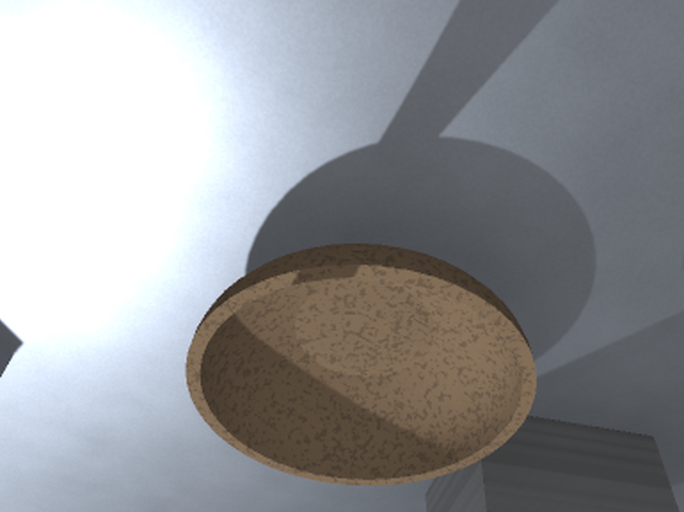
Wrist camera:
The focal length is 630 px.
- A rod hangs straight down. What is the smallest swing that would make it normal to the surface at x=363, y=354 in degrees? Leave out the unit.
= 0
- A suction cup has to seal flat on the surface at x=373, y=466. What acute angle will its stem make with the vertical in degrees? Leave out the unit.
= 80
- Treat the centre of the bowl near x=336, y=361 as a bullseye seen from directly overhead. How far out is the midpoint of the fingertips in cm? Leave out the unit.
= 1.1
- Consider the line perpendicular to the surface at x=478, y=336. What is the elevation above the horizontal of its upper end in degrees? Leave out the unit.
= 55
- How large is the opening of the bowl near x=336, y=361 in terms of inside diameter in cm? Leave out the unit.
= 7.8
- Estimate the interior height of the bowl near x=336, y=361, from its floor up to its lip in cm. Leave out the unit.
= 2.2
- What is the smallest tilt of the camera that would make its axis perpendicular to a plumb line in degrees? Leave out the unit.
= 50
